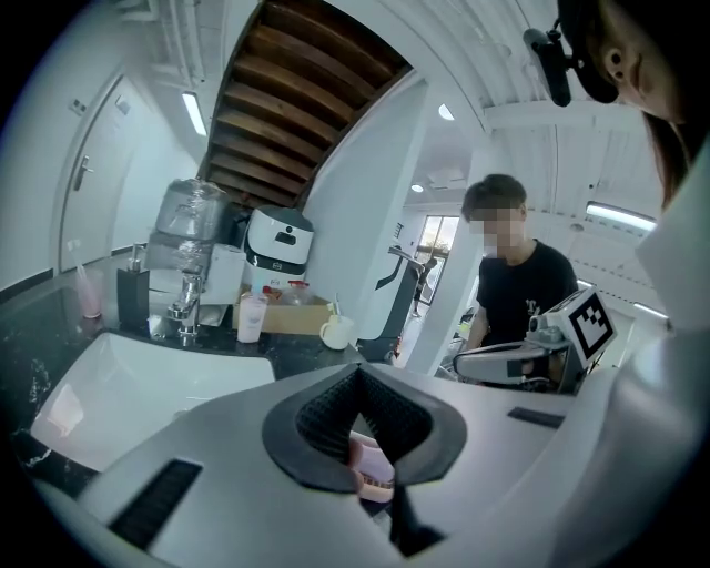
The spot at pixel (335, 140) is at a depth of 139 cm.
The spot at pixel (324, 182) is at a depth of 187 cm.
The spot at pixel (250, 241) is at a depth of 116 cm.
The spot at pixel (301, 171) is at a depth of 171 cm.
The spot at pixel (241, 241) is at a depth of 171 cm.
The spot at pixel (265, 335) is at a depth of 46 cm.
